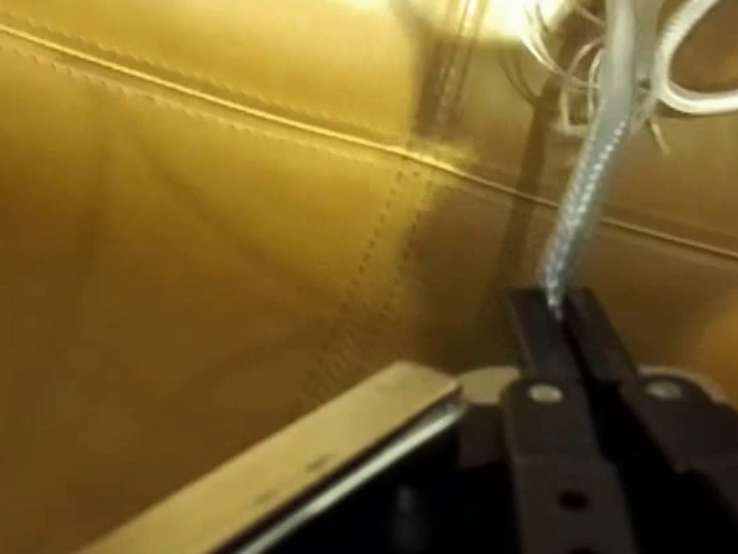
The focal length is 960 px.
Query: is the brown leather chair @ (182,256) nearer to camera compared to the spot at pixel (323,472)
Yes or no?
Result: No.
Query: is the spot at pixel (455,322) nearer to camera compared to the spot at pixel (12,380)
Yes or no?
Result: No.
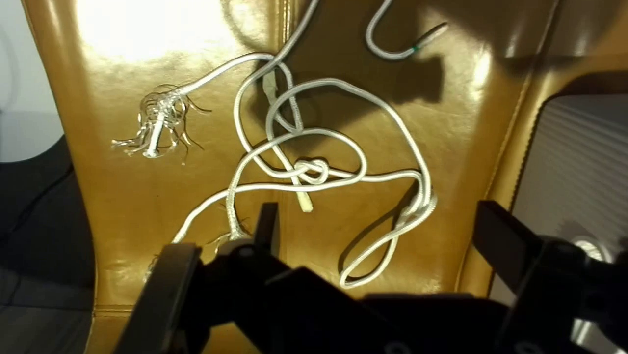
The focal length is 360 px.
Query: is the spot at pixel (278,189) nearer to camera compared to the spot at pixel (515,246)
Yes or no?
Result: No.
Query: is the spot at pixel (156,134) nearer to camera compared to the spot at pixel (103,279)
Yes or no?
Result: Yes.
